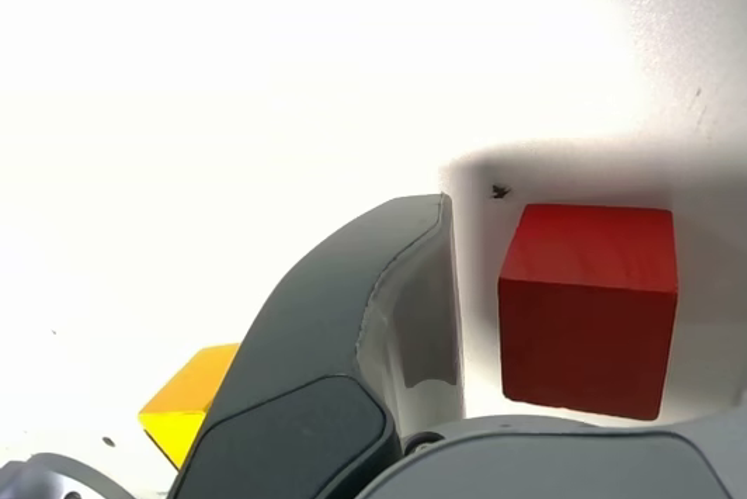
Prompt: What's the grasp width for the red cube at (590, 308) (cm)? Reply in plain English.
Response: The red cube at (590, 308) is roughly 3.8 cm across.

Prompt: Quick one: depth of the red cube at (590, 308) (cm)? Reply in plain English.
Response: The red cube at (590, 308) has a depth from the camera of 12.1 cm.

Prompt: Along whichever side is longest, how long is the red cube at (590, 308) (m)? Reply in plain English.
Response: The span of the red cube at (590, 308) along its longest direction is 0.055 m.

